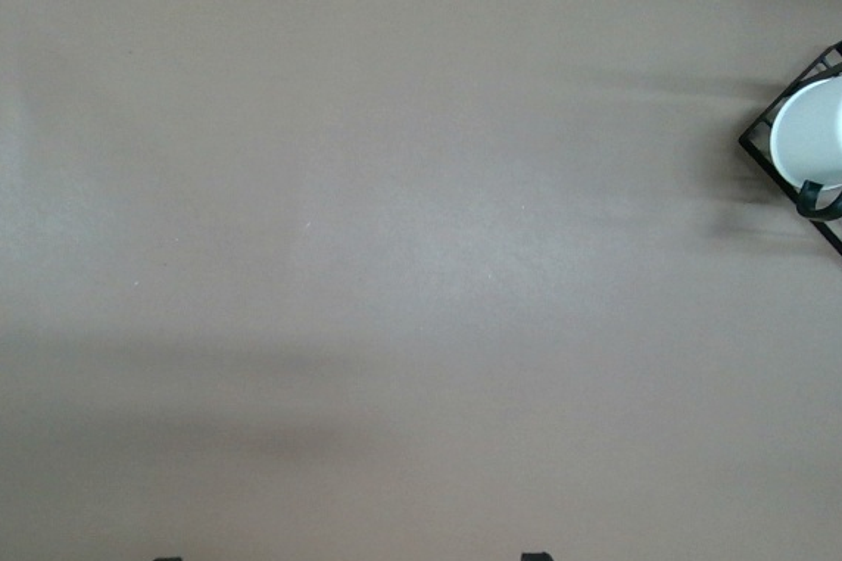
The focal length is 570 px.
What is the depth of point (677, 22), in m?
0.561
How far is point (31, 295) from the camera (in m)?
0.587
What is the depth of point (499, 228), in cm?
58.4
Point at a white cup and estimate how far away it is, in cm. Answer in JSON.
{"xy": [817, 125], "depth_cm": 46.8}
